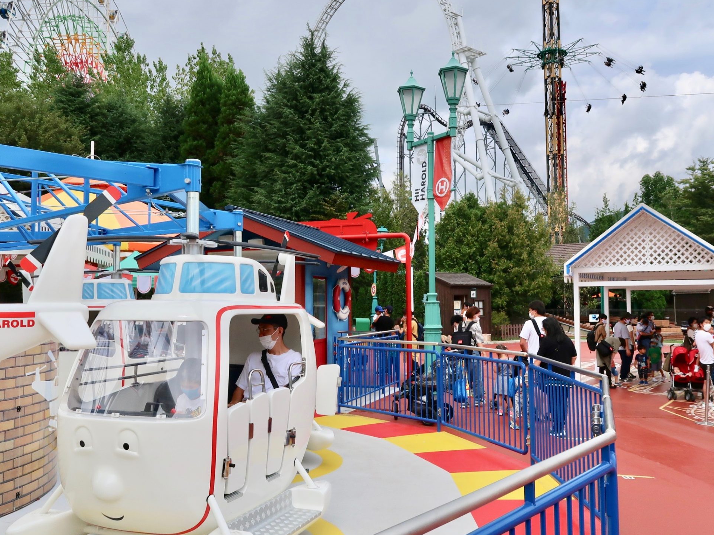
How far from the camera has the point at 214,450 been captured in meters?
4.07

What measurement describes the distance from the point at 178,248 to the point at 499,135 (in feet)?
105

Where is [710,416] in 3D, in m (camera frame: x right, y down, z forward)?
(6.10, 2.57, 10.56)

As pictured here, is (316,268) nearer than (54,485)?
No

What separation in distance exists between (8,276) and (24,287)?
20.3ft

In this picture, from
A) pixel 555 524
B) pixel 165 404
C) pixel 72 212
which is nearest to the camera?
pixel 555 524

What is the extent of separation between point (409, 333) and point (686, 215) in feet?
117

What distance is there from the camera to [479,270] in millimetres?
31641

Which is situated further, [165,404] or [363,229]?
[363,229]

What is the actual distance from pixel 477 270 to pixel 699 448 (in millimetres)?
23386

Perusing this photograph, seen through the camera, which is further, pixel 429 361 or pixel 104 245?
pixel 104 245

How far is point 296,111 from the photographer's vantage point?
2849cm

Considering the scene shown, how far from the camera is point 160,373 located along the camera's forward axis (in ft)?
16.1

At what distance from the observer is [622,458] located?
308 inches

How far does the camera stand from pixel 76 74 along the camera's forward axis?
36.0m

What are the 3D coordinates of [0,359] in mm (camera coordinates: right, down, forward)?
(-1580, 410, 2834)

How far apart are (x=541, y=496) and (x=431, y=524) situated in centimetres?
91

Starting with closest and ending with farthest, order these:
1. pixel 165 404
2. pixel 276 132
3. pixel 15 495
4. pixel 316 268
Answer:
pixel 165 404 < pixel 15 495 < pixel 316 268 < pixel 276 132

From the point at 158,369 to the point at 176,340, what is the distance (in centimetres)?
83

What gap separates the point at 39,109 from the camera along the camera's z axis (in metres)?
29.0

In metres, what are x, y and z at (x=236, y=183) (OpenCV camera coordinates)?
(-5.69, -3.98, 29.89)

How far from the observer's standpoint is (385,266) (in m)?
13.0

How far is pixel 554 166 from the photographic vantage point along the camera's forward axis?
49.8 m
